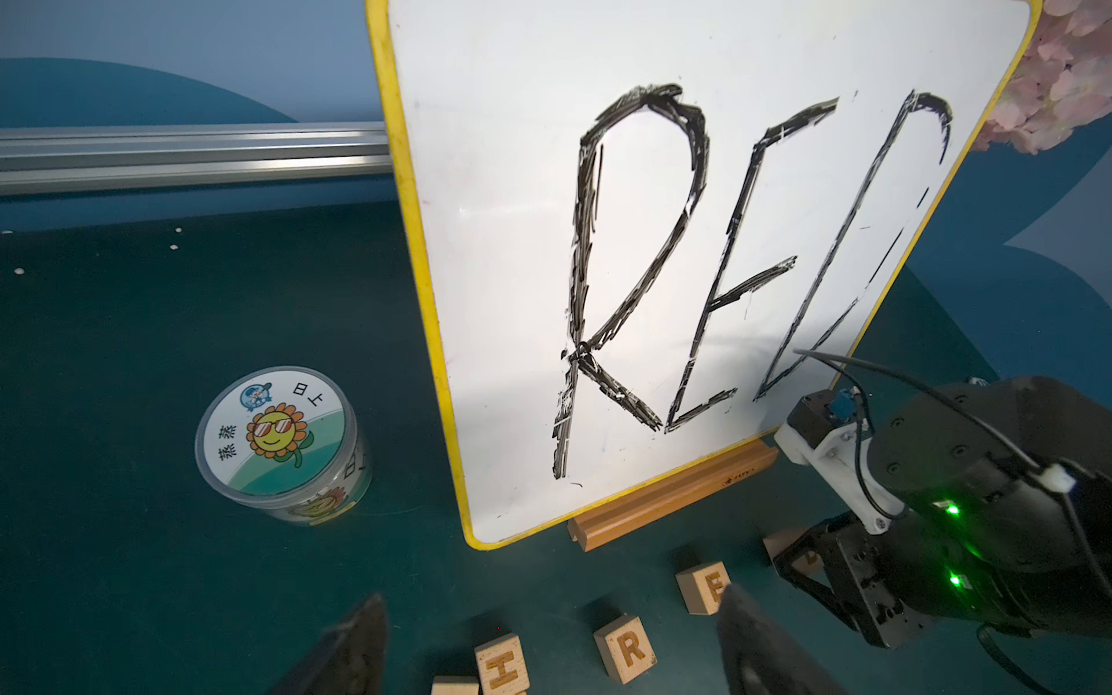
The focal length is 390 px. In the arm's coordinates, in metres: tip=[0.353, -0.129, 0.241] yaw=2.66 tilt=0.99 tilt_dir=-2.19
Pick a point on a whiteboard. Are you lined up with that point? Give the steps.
Whiteboard: pixel (691, 241)
Spot straight below the gripper: (485, 604)
Gap right in the picture ≈ 0.075 m
Gap up in the picture ≈ 0.145 m
Picture right, in the arm's axes = (cos(yaw), sin(yaw)) = (cos(2.66), sin(2.66)) = (-0.886, 0.463)
Picture up, in the arm's axes = (-sin(yaw), cos(yaw)) = (-0.463, -0.886)
Move = gap right × picture right + gap up × picture up = 0.075 × (-0.886, 0.463) + 0.145 × (-0.463, -0.886) = (-0.134, -0.094) m
New position = tip + move = (0.353, -0.129) + (-0.134, -0.094) = (0.219, -0.223) m
Length of the move = √((-0.134)² + (-0.094)²) = 0.164 m
Lined up (within 0.02 m)? 0.164 ≥ 0.02, so no
